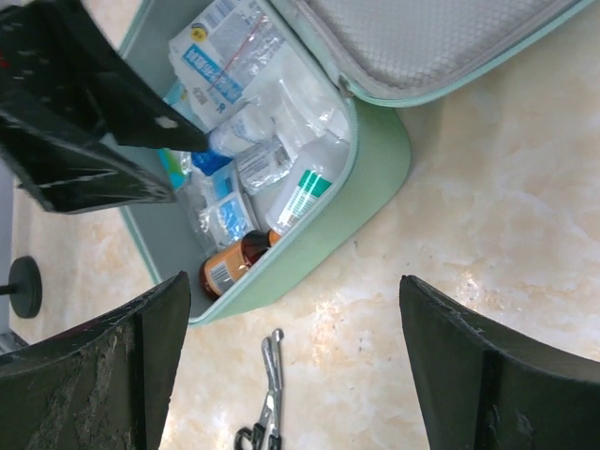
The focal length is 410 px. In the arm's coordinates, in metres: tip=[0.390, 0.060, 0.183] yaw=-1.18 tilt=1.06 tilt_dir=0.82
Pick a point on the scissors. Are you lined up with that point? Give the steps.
Scissors: pixel (270, 375)
Spot straight below the gripper: (437, 266)
Offset right in the image ≈ -0.155 m
Offset up in the image ≈ -0.107 m
Image right, in the arm's axes = (cos(yaw), sin(yaw)) = (cos(-1.18), sin(-1.18)) = (0.381, -0.925)
Image up, in the arm's axes = (-sin(yaw), cos(yaw)) = (0.925, 0.381)
Move = offset right × image right + offset up × image up = -0.155 × (0.381, -0.925) + (-0.107) × (0.925, 0.381) = (-0.158, 0.103) m
New position = tip + move = (0.390, 0.060) + (-0.158, 0.103) = (0.232, 0.163) m
Distance to move = √((-0.158)² + 0.103²) = 0.189 m
Lined up (within 0.02 m)? 0.189 ≥ 0.02, so no
